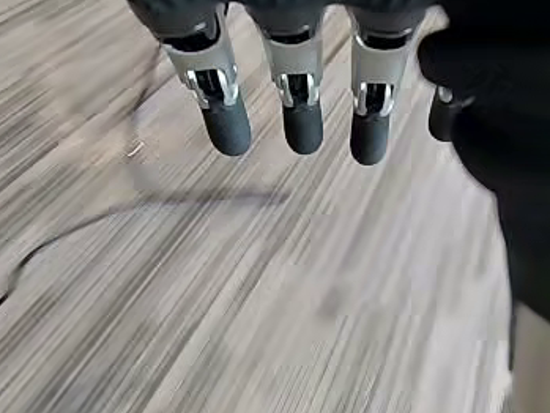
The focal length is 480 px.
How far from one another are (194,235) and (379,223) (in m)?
0.294

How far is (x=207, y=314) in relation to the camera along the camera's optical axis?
64.5 centimetres

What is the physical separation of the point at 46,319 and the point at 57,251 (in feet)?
0.302

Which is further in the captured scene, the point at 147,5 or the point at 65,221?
the point at 65,221

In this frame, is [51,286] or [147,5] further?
[51,286]

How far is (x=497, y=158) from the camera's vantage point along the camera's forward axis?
0.072 metres

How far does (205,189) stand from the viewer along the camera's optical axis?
0.752 meters

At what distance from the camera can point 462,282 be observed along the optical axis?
0.729 metres

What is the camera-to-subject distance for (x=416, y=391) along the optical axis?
629 millimetres

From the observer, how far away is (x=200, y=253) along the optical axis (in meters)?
0.694

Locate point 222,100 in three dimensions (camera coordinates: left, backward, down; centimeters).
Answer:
(1.6, -15.2, -3.3)

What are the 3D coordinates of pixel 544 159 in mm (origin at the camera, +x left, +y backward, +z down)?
(-39, -66, -7)

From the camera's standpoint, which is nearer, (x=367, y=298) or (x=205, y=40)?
(x=205, y=40)

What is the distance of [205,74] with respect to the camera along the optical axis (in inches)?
5.53

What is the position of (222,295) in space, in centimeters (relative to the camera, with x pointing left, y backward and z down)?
(6.9, -66.3, 12.2)

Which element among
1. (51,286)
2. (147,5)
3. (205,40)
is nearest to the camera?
(147,5)

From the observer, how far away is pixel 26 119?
76.8cm

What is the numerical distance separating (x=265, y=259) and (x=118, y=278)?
0.650ft

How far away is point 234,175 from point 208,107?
0.624 m

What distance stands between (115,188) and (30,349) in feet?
0.795

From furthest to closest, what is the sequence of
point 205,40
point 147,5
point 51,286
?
point 51,286 → point 205,40 → point 147,5

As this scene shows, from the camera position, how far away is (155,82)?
2.808 feet

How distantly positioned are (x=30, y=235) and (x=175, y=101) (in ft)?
1.038
